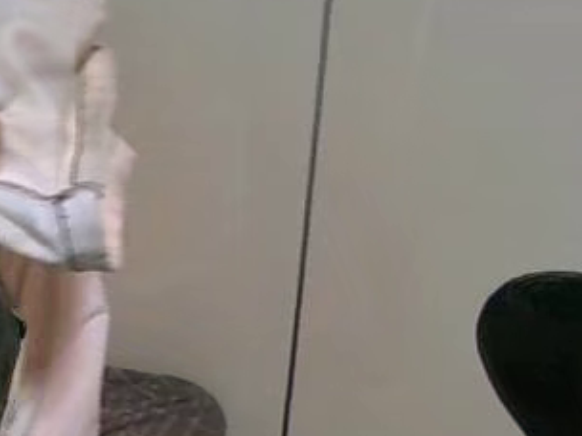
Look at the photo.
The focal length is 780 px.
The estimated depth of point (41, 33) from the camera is 23.2 centimetres.
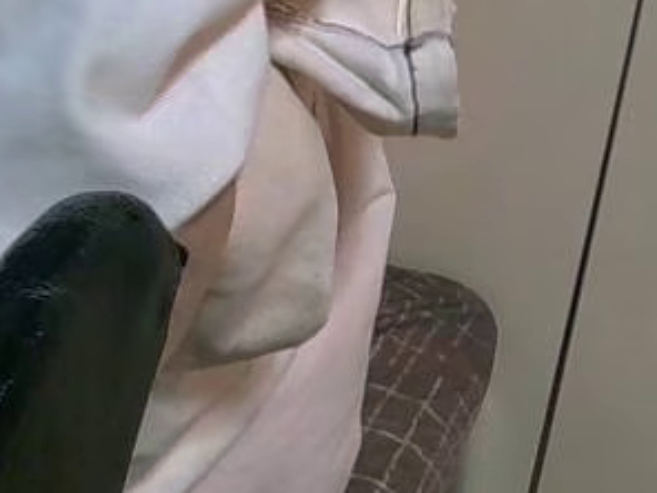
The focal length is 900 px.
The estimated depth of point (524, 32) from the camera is 47.6 centimetres.
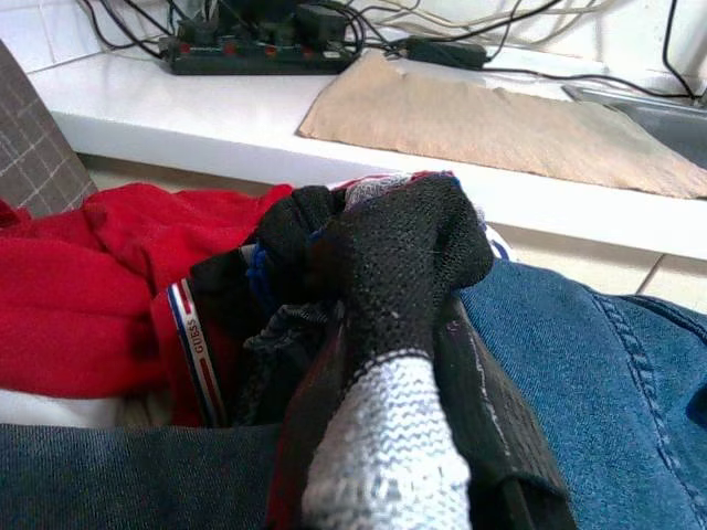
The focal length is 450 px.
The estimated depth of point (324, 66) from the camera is 63.7 centimetres.
